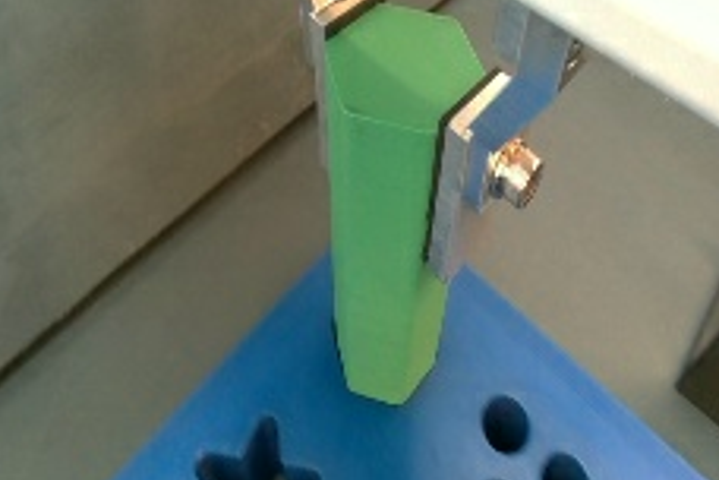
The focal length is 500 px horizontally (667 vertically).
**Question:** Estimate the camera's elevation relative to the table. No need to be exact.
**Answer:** The camera is at 9 in.

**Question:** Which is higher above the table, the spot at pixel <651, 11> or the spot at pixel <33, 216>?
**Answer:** It's the spot at pixel <651, 11>.

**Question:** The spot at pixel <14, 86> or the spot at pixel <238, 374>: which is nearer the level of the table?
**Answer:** The spot at pixel <238, 374> is lower.

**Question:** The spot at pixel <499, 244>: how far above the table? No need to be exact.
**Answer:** Its height is 0 in.

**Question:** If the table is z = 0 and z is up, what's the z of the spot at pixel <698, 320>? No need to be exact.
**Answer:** Its height is 0 in.

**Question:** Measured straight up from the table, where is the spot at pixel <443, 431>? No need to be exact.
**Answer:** It's 2 in up.

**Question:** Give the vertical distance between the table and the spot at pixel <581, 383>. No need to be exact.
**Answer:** It's 2 in up.

